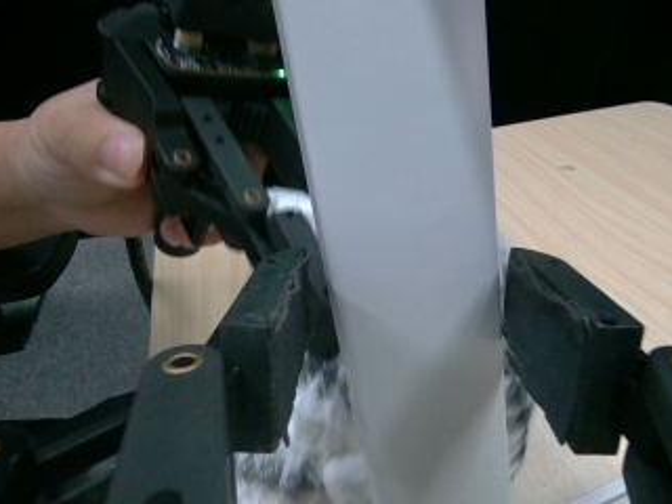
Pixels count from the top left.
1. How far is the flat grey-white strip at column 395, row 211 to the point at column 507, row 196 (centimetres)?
35.0
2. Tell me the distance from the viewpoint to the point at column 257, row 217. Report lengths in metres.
0.133
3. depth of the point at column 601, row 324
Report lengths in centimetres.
6.2
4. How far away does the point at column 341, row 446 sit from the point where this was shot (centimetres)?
12.9
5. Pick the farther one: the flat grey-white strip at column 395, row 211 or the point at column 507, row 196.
point at column 507, row 196
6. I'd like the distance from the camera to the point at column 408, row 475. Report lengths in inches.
3.5
